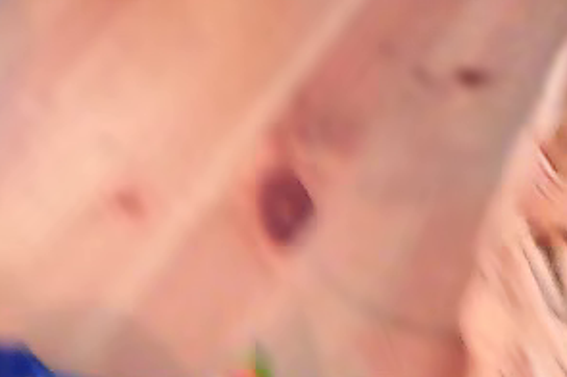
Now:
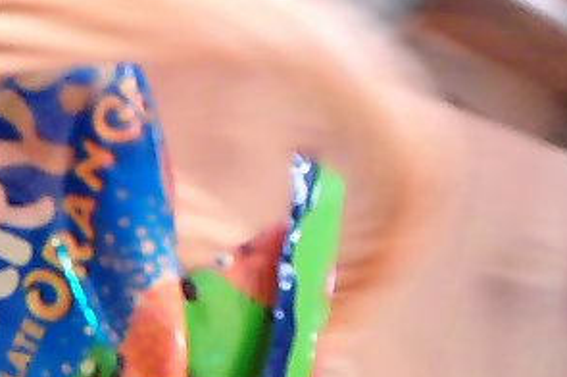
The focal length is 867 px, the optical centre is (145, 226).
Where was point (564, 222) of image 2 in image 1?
out of view
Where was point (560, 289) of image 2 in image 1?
out of view
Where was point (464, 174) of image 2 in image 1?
out of view
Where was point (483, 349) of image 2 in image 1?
out of view
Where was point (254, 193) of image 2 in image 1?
out of view
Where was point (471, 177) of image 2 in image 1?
out of view
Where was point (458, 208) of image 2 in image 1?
out of view
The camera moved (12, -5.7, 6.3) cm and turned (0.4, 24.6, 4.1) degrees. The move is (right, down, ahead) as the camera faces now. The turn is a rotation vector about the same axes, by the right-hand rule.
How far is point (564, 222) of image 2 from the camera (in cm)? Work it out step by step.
In image 1: out of view, so can't triangulate
Estimated depth ≈ 43.9 cm
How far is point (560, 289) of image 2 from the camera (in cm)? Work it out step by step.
In image 1: out of view, so can't triangulate
Estimated depth ≈ 41.7 cm
